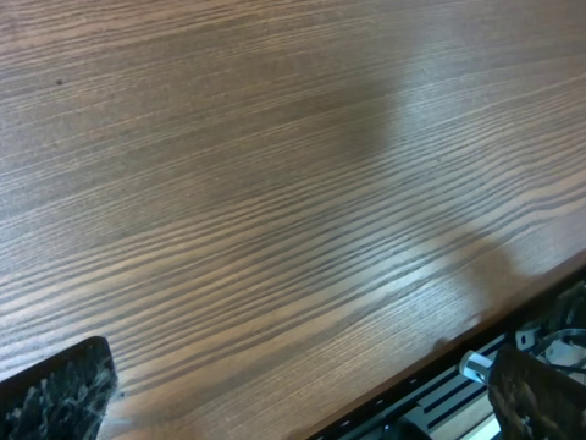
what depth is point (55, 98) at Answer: ~25.1 centimetres
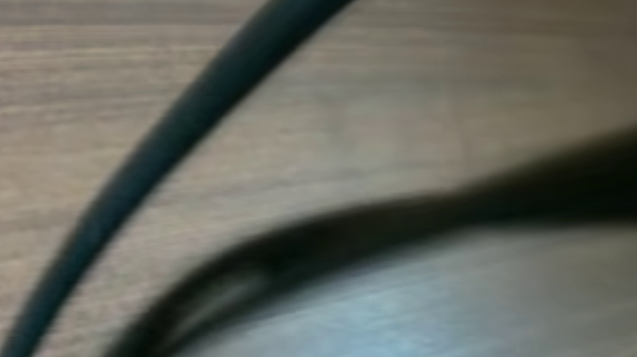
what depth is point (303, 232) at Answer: ~42.9 centimetres
